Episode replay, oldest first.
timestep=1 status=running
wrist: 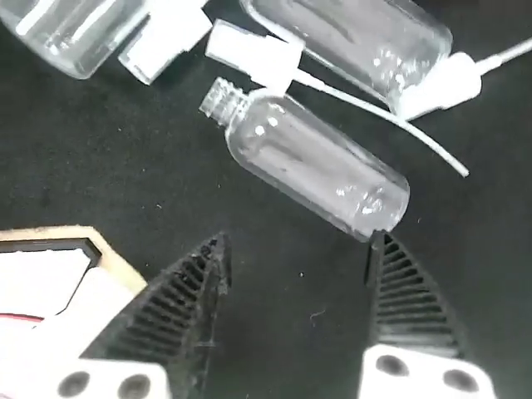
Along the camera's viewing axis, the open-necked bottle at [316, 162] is 19.1 centimetres out.
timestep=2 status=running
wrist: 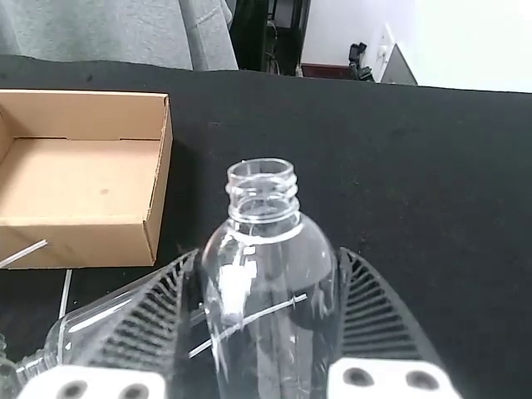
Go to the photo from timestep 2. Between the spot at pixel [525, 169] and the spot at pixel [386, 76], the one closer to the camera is the spot at pixel [525, 169].
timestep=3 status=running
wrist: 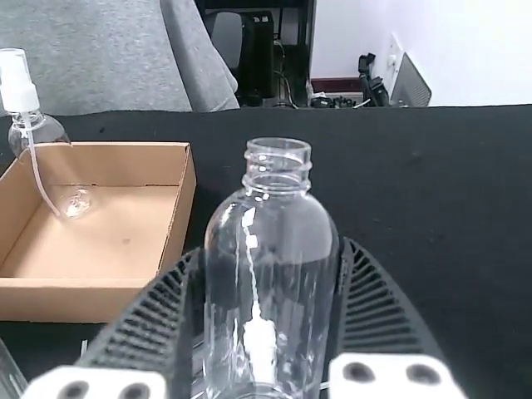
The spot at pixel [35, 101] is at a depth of 28.4 centimetres.
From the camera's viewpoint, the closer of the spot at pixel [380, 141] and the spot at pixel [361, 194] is the spot at pixel [361, 194].
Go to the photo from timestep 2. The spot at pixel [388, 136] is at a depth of 37.9 centimetres.
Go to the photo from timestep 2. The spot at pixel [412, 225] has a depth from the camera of 30.6 centimetres.
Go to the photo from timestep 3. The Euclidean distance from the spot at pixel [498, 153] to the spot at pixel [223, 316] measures 38.2 centimetres.
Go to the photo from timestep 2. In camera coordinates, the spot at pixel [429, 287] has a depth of 27.1 centimetres.
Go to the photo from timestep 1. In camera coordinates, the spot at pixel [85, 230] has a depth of 21.2 centimetres.
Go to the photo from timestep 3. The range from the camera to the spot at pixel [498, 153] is 39.2 centimetres.
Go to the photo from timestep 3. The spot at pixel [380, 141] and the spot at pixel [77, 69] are 37.2 centimetres apart.
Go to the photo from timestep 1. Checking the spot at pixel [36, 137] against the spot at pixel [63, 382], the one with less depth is the spot at pixel [63, 382].
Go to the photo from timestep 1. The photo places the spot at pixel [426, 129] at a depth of 22.1 centimetres.
